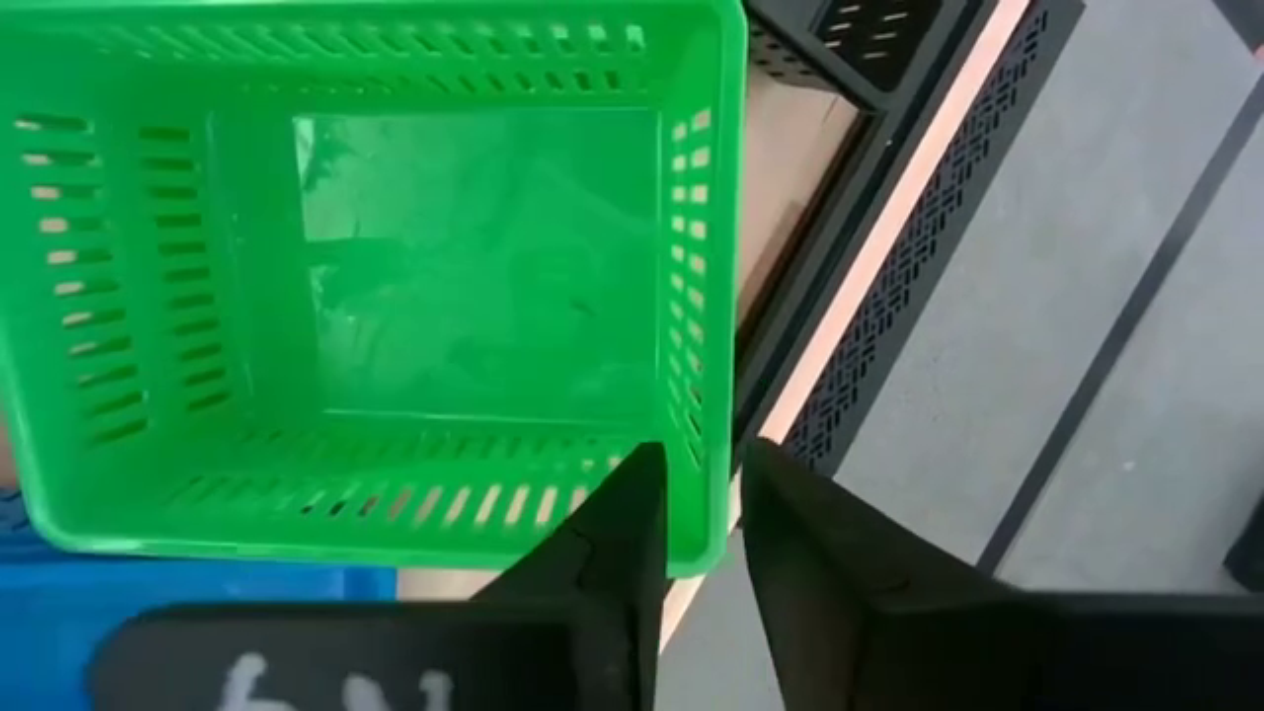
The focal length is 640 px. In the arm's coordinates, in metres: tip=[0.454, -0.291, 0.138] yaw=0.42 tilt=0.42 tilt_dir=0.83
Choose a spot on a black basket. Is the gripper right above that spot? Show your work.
Black basket: at (783, 322)
Where the gripper would land: (553, 359)
Gap right in the image ~ 0.093 m
Gap up in the image ~ 0.005 m
Image right, in the arm's axes = (cos(yaw), sin(yaw)) = (cos(0.42), sin(0.42)) = (0.913, 0.408)
Image up, in the arm's axes = (-sin(yaw), cos(yaw)) = (-0.408, 0.913)
Move = gap right * image right + gap up * image up = 0.093 * (0.913, 0.408) + 0.005 * (-0.408, 0.913) = (0.083, 0.043) m
Goal = tip + move = (0.454, -0.291) + (0.083, 0.043) = (0.537, -0.248) m
Length of the move = sqrt(0.083**2 + 0.043**2) = 0.093 m
Lined up (within 0.02 m)? 0.093 >= 0.02, so no
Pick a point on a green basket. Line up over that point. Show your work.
Green basket: at (370, 208)
Where the gripper would land: (553, 359)
Gap right in the image ~ -0.050 m
Gap up in the image ~ 0.045 m
Image right, in the arm's axes = (cos(yaw), sin(yaw)) = (cos(0.42), sin(0.42)) = (0.913, 0.408)
Image up, in the arm's axes = (-sin(yaw), cos(yaw)) = (-0.408, 0.913)
Move = gap right * image right + gap up * image up = -0.050 * (0.913, 0.408) + 0.045 * (-0.408, 0.913) = (-0.064, 0.021) m
Goal = tip + move = (0.454, -0.291) + (-0.064, 0.021) = (0.390, -0.270) m
Length of the move = sqrt((-0.064)**2 + 0.021**2) = 0.067 m
Lined up already (within 0.02 m)? 0.067 >= 0.02, so no
